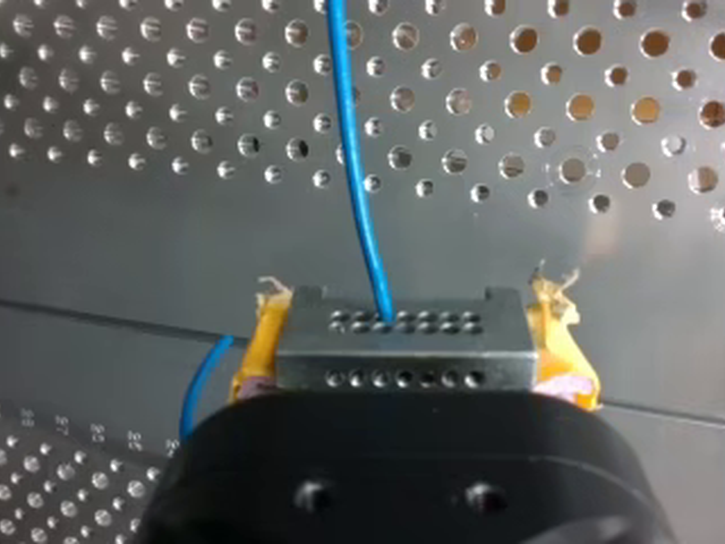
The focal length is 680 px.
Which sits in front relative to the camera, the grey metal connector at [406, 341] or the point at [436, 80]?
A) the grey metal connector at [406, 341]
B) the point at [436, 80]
A
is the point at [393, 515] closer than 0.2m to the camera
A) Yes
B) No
A
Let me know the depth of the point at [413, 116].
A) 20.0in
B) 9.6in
B
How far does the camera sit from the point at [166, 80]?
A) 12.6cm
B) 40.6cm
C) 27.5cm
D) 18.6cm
C
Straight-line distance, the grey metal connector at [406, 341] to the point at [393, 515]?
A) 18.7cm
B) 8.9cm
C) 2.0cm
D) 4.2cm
D
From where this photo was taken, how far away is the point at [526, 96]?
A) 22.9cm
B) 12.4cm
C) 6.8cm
A
